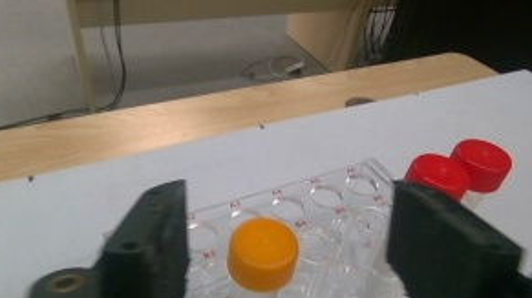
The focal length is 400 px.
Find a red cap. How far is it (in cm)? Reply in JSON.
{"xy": [483, 159], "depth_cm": 14.7}
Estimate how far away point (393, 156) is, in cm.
36.1
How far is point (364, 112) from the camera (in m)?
0.41
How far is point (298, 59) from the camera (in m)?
2.07
